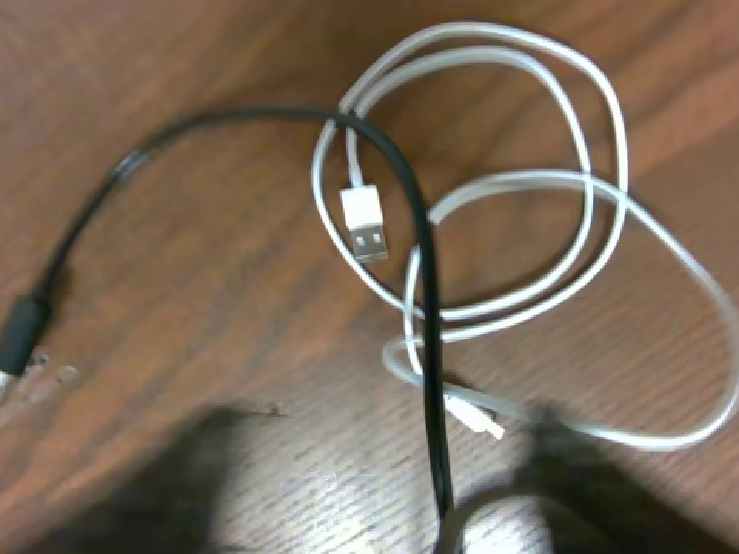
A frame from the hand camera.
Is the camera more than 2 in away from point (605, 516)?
yes

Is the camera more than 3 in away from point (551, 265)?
yes

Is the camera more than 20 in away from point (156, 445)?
no

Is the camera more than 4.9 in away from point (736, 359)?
yes

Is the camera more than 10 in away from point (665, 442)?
no

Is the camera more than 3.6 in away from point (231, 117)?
yes

